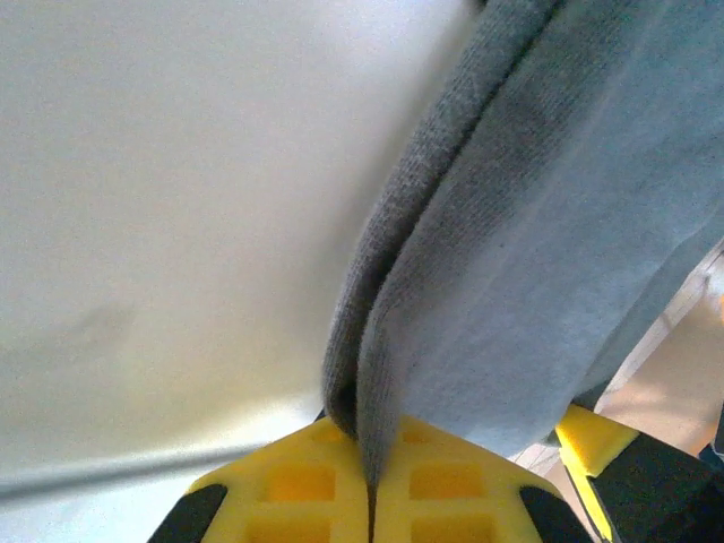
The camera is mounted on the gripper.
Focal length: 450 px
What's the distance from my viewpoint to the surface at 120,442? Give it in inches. 3.0
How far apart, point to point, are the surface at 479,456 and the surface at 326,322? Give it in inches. 1.5
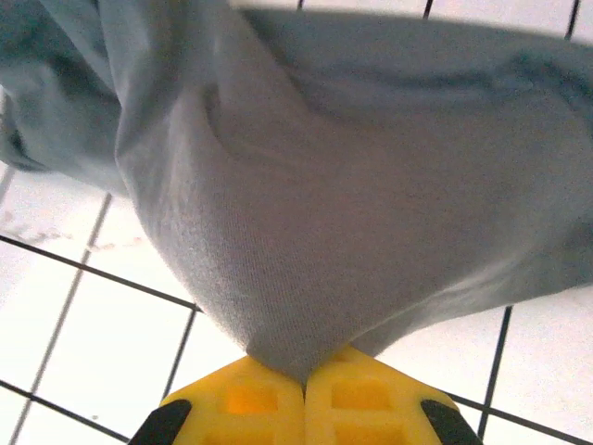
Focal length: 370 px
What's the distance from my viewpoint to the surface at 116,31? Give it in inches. 9.3
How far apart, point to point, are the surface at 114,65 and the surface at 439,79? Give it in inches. 8.6
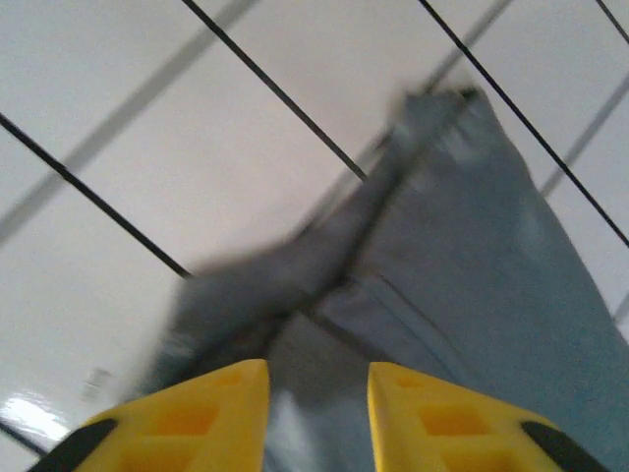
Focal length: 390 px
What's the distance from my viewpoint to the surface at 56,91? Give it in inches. 6.9
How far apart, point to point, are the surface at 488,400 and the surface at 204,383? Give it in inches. 2.2
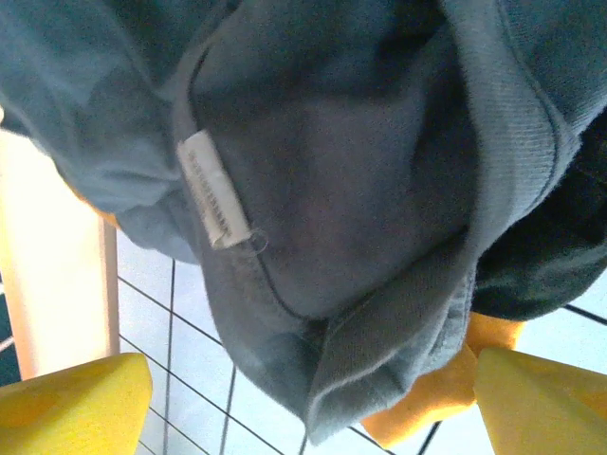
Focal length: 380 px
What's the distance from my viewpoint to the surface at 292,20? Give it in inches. 3.3
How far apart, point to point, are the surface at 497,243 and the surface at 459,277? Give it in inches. 1.6
